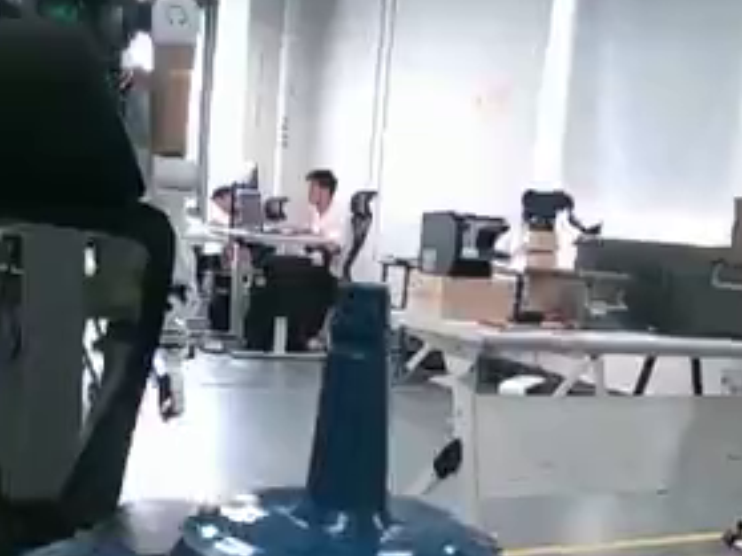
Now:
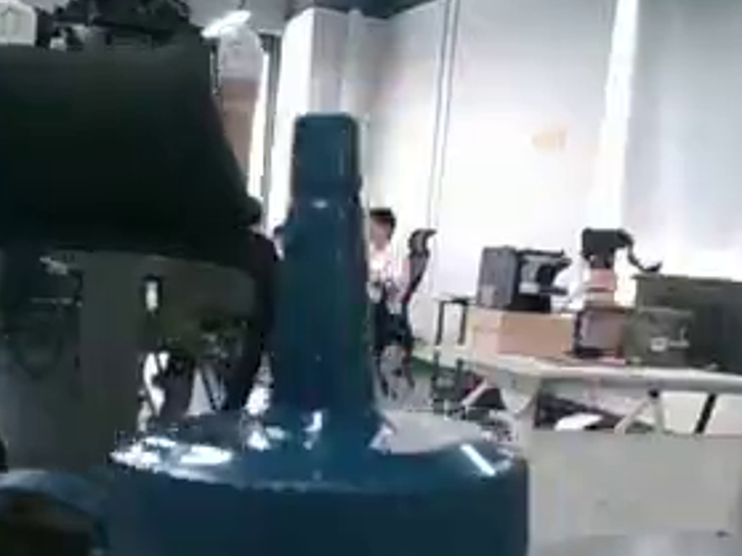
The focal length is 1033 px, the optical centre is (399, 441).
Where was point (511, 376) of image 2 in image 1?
[455, 341]
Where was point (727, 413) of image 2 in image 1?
[666, 373]
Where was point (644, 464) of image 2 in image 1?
[586, 426]
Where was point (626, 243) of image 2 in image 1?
[566, 204]
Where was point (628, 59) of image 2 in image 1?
[569, 19]
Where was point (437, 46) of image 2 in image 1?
[377, 4]
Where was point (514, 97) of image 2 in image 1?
[454, 56]
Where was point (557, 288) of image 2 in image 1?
[497, 252]
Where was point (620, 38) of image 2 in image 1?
out of view
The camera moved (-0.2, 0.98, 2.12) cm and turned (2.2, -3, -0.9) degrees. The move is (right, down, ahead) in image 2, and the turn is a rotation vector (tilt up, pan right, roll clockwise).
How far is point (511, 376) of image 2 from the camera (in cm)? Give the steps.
Match in image 1: (455, 341)
Lens distortion: small
Corrected for the turn = (455, 341) rotated by (-2.2, 3, 0.9) degrees = (510, 382)
Disparity in y = 382 - 376 = 6 px, too small to triangulate
Depth ~ 229.8 cm
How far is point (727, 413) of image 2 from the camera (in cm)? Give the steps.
Match in image 1: (666, 373)
Lens distortion: small
Corrected for the turn = (666, 373) rotated by (-2.2, 3, 0.9) degrees = (725, 417)
Disparity in y = 417 - 413 = 4 px, too small to triangulate
Depth ~ 417.7 cm
